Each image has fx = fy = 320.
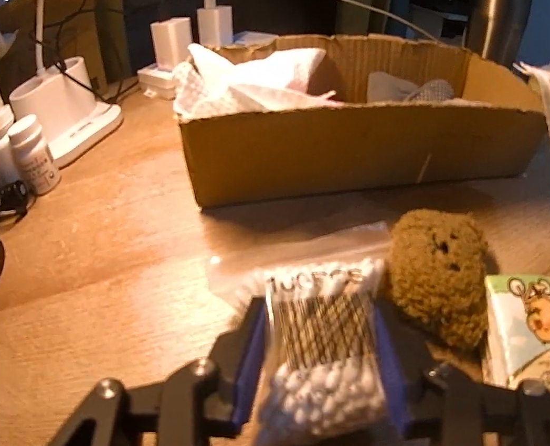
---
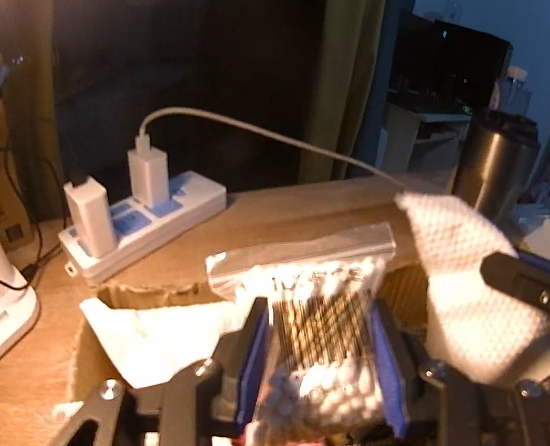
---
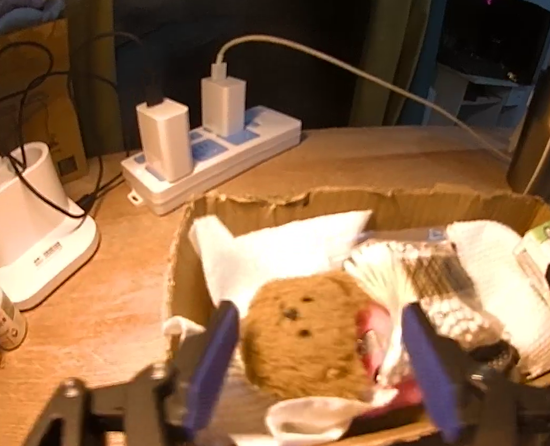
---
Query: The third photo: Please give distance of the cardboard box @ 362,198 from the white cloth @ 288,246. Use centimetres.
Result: 5 centimeters or so.
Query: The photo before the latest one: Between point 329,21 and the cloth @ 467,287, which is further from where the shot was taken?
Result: That's point 329,21.
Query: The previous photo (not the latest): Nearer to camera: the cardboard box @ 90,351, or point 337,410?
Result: Point 337,410 is closer to the camera.
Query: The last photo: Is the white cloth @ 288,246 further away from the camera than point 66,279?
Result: No
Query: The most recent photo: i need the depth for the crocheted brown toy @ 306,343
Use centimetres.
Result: That's 12 centimeters.
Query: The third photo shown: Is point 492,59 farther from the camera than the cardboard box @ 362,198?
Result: Yes
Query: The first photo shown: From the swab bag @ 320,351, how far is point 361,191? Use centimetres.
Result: Somewhere around 13 centimeters.
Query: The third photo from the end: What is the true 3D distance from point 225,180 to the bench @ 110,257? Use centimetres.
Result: It's about 8 centimeters.
